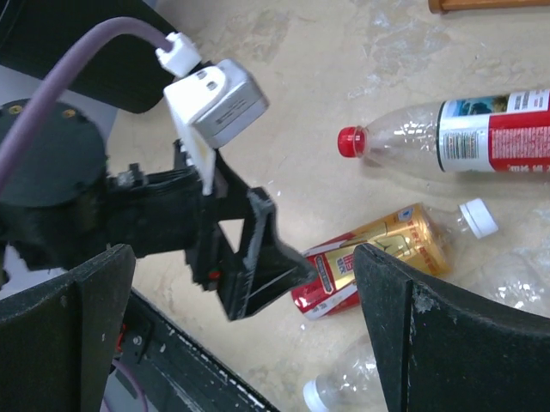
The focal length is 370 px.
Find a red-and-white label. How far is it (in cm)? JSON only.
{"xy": [511, 132], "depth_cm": 27.2}
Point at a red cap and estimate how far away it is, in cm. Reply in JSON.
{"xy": [352, 137], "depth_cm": 37.2}
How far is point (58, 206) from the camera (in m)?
0.17
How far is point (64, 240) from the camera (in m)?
0.20
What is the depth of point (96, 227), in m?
0.21
